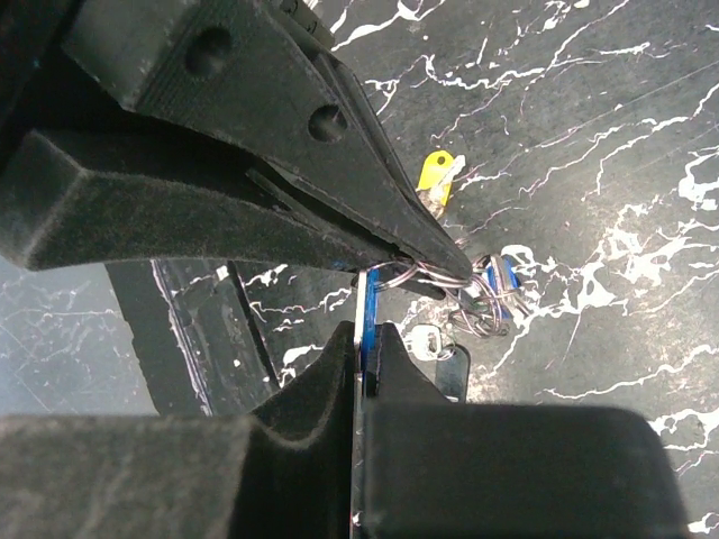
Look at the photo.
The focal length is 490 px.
I want to know how far the spot at x=704, y=499 is from the camera. A rough figure will do.
Around 275 millimetres.
What distance is the spot at x=425, y=106 from the camera at? A rough figure will do.
Around 333 millimetres.
Assess if the spot at x=655, y=327 is at a larger distance from the camera than the spot at x=257, y=489.
Yes.
Can you measure the spot at x=407, y=364 to the spot at x=704, y=499? A rough figure will do.
Around 288 millimetres.
Tell me the distance from the viewpoint to the spot at x=407, y=364. A rough figure will do.
Around 103 millimetres.
Compared with the spot at x=135, y=121, is the spot at x=616, y=171 farther from the camera?
Yes.
